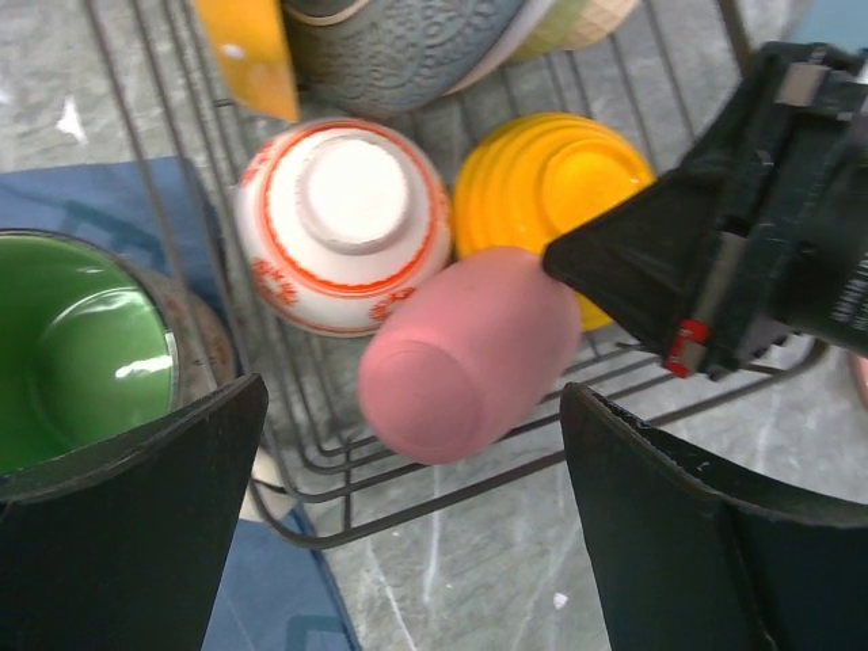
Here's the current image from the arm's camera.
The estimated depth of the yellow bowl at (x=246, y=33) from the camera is 6.7 in.
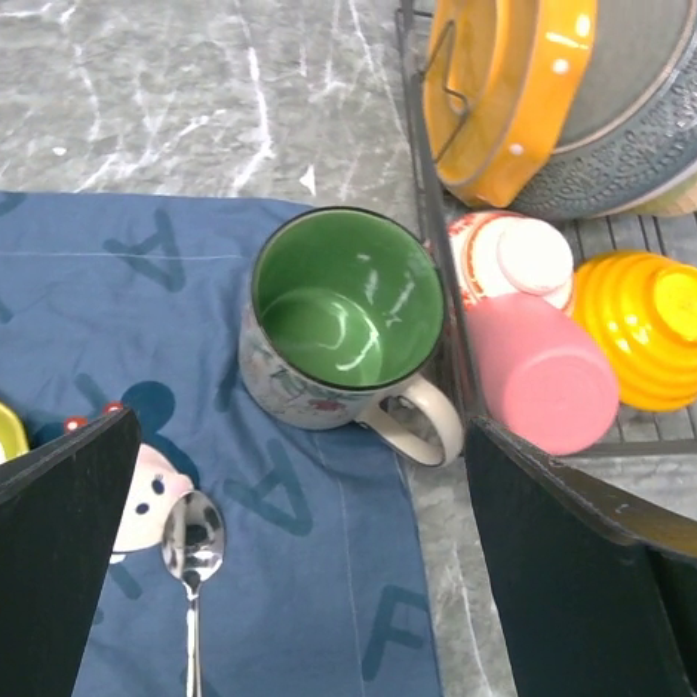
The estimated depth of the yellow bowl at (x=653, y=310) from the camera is 15.0 in.
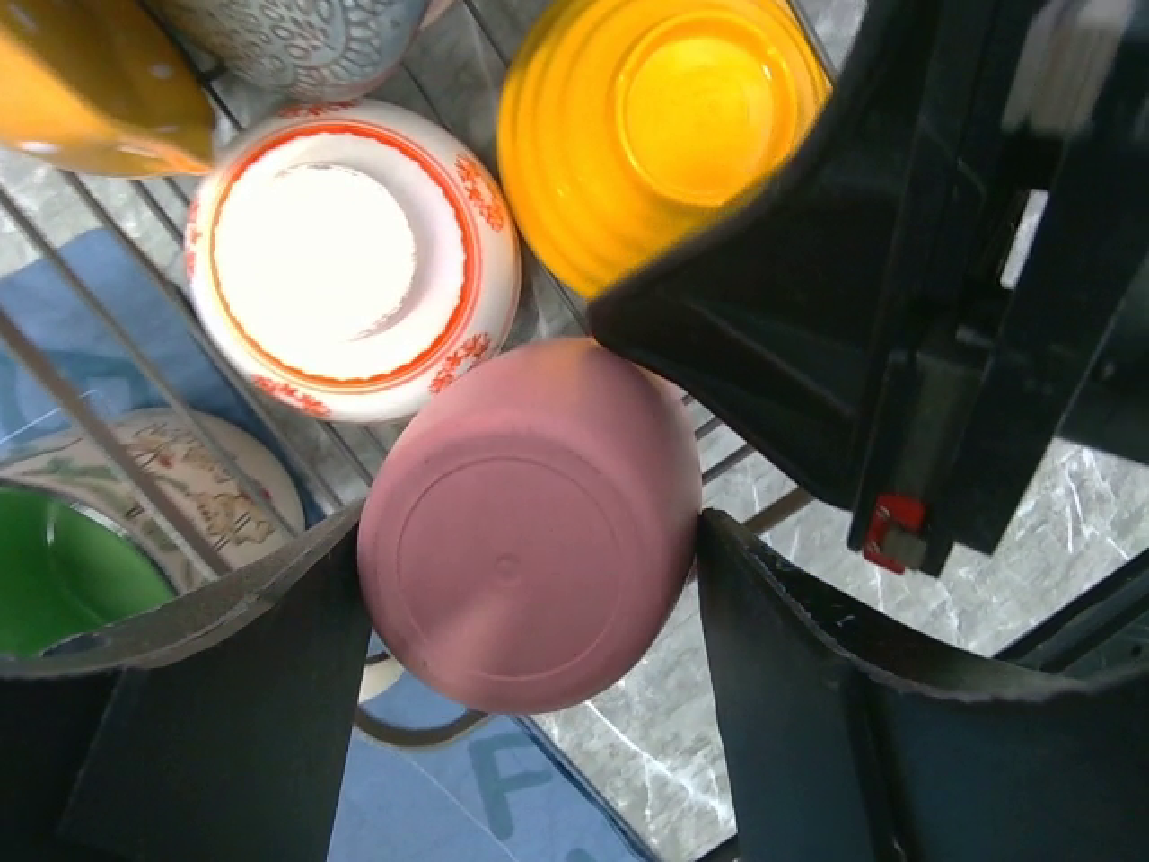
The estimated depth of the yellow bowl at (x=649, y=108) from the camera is 8.3 in.
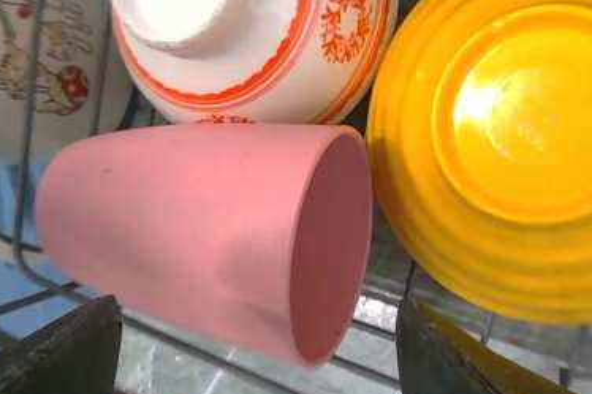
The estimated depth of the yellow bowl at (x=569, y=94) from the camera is 6.2 in.
